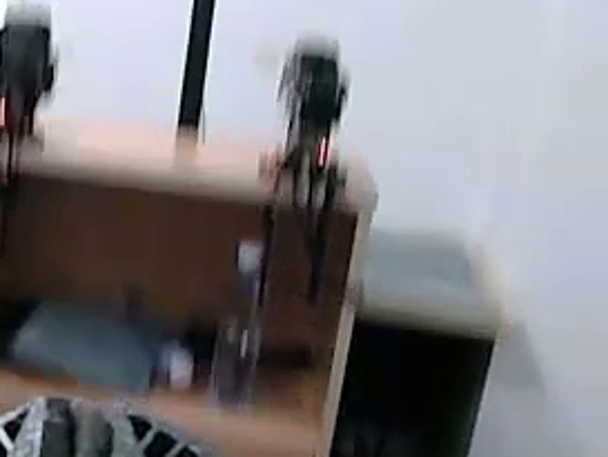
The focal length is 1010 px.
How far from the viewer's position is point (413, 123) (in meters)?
1.951

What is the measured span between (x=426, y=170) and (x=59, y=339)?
2.935 feet

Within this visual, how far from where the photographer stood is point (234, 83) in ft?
6.298

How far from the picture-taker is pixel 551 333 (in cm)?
190.7

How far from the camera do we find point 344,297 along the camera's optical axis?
1310 mm

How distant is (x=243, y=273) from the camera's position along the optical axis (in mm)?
1353

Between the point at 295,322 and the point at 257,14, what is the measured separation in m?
0.761

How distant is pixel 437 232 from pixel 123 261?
770 mm

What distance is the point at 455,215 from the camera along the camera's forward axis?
1964 mm

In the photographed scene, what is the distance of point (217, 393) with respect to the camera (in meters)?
1.294

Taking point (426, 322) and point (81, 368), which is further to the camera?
point (426, 322)

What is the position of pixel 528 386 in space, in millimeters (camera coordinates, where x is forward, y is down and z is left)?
(1923, 285, -397)

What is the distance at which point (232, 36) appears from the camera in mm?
1909

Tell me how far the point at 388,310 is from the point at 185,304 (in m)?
0.322

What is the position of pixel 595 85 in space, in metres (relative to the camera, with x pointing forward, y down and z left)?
(1.838, -0.240, -0.483)

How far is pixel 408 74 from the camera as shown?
1940 millimetres

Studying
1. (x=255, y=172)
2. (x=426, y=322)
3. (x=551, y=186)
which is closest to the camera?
(x=255, y=172)

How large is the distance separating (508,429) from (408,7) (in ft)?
2.584

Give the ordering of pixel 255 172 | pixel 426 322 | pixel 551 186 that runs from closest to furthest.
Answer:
1. pixel 255 172
2. pixel 426 322
3. pixel 551 186

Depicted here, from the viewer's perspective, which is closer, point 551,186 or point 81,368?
point 81,368

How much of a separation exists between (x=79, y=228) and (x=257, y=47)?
0.677 meters

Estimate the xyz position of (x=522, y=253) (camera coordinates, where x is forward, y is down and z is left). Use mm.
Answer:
(1961, 46, -392)
